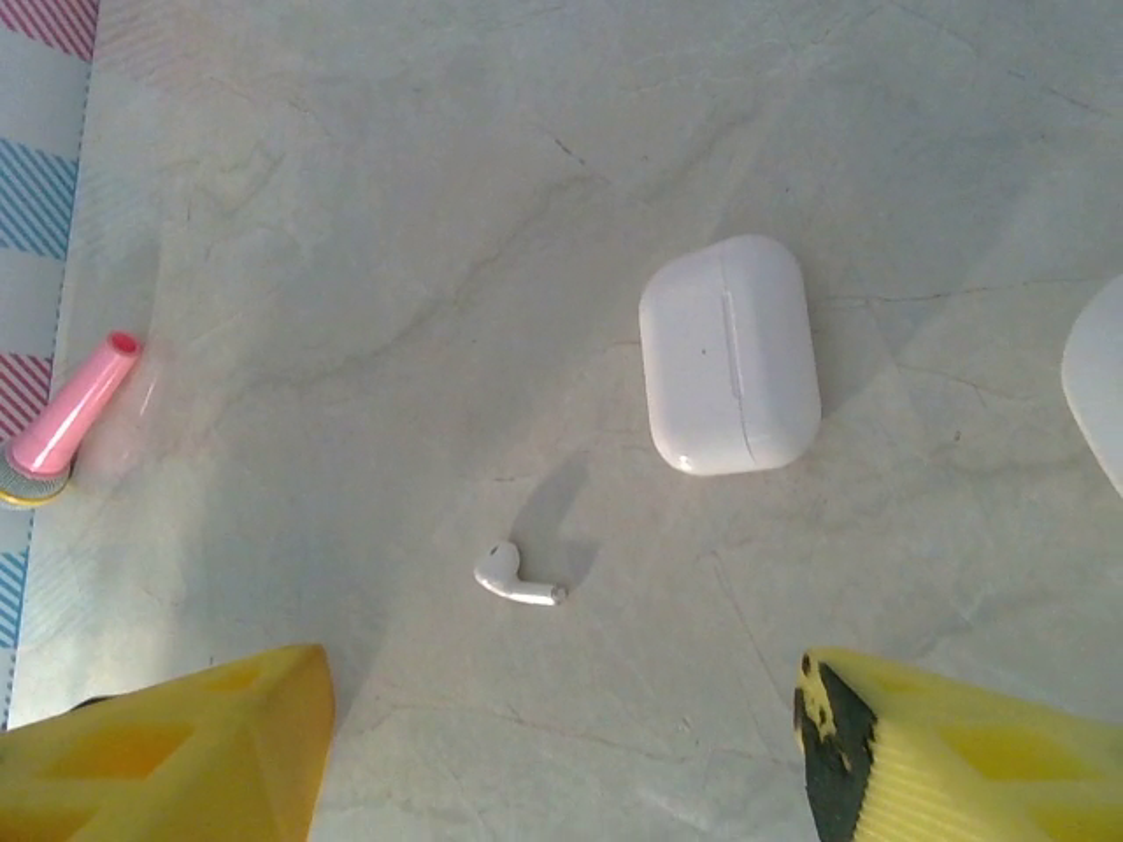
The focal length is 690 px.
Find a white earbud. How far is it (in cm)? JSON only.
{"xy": [504, 574], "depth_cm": 22.6}
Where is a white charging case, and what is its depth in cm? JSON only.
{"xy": [729, 356], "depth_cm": 16.8}
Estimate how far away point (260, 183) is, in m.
0.364
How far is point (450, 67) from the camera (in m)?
0.274
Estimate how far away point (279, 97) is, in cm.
35.9
